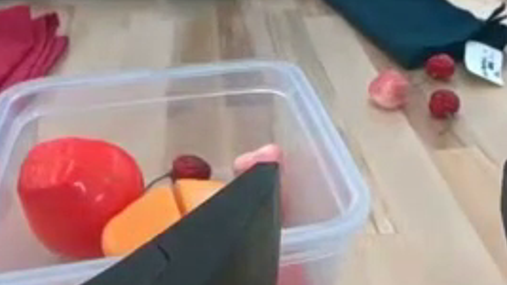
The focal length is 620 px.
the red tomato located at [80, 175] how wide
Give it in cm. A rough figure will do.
Just about 5cm.

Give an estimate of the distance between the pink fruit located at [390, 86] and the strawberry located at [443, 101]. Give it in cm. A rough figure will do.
Somewhere around 4cm.

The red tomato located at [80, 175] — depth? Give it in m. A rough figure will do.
Maybe 0.30m.

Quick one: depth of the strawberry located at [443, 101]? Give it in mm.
Roughly 461mm.

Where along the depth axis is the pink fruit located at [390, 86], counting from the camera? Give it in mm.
It's 470mm away.

